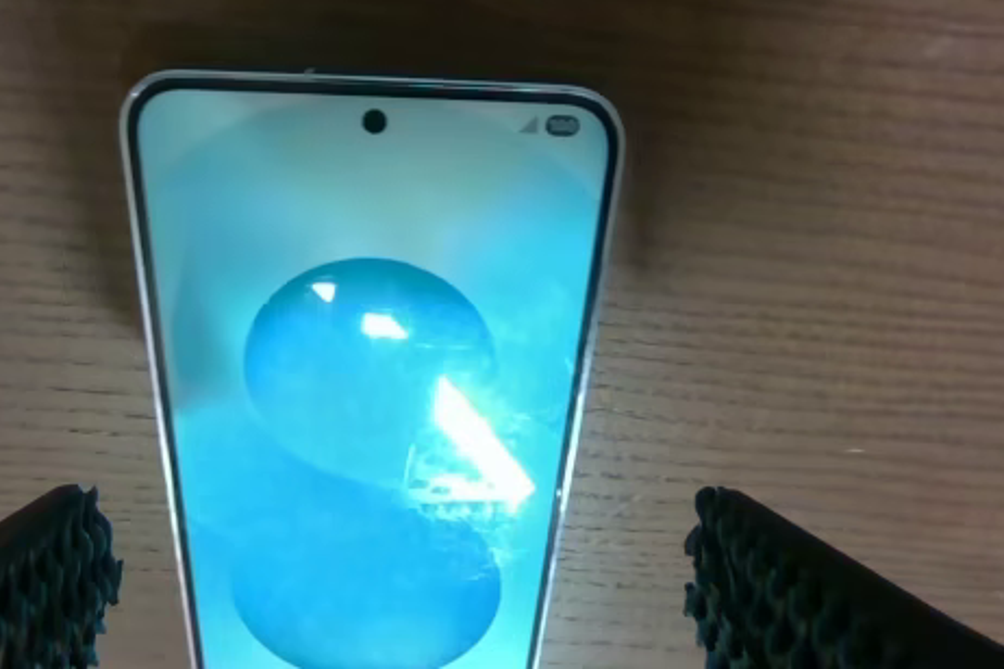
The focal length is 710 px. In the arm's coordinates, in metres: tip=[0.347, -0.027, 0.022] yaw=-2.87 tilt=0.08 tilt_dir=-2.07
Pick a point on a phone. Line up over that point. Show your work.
Phone: at (392, 537)
Going straight down, the gripper lands at: (400, 427)
Offset right in the image ≈ -0.001 m
Offset up in the image ≈ -0.023 m
Image right, in the arm's axes = (cos(yaw), sin(yaw)) = (cos(-2.87), sin(-2.87)) = (-0.963, -0.268)
Image up, in the arm's axes = (-sin(yaw), cos(yaw)) = (0.268, -0.963)
Move = offset right × image right + offset up × image up = -0.001 × (-0.963, -0.268) + (-0.023) × (0.268, -0.963) = (-0.005, 0.022) m
Target = tip + move = (0.347, -0.027) + (-0.005, 0.022) = (0.342, -0.005) m
Length of the move = √((-0.005)² + 0.022²) = 0.023 m
Lined up already (within 0.02 m)? 0.023 ≥ 0.02, so no
